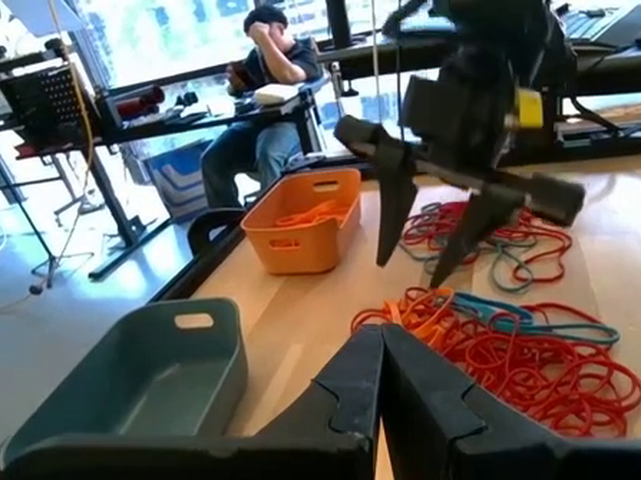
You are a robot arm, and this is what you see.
| L/R offset from the jaws to the yellow tag at pixel (528,98) | Right: 11.9 cm. |
| gap fingertips the slate blue basket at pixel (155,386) | 31.0 cm. |
| end effector to the yellow tag at pixel (528,98) axial | 24.1 cm. |
